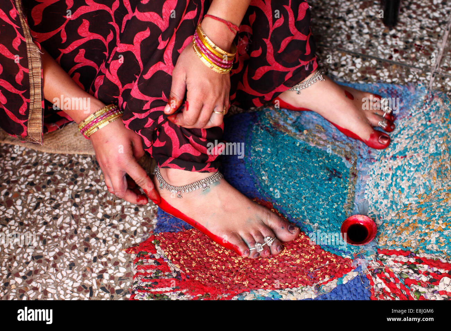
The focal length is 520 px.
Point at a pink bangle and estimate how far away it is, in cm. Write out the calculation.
Pixel: (211, 55)
Endpoints: (194, 39), (228, 67)
Span in pixels = sqrt((228 - 194)^2 + (67 - 39)^2) = 44 px
Actual span: about 6.5 cm
Distance = focal length * actual span / span in pixels = 520 * 6.5 / 44 = 76.8 cm
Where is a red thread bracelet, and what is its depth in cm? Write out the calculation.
Pixel: (225, 22)
Endpoints: (206, 14), (238, 30)
Span in pixels = sqrt((238 - 206)^2 + (30 - 14)^2) = 36 px
Actual span: about 5.3 cm
Distance = focal length * actual span / span in pixels = 520 * 5.3 / 36 = 76.6 cm
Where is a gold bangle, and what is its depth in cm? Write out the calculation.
Pixel: (214, 46)
Endpoints: (196, 30), (234, 58)
Span in pixels = sqrt((234 - 196)^2 + (58 - 30)^2) = 47 px
Actual span: about 6.9 cm
Distance = focal length * actual span / span in pixels = 520 * 6.9 / 47 = 76.3 cm
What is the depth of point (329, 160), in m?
1.026
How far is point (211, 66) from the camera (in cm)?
75.9
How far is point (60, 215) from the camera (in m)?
1.004
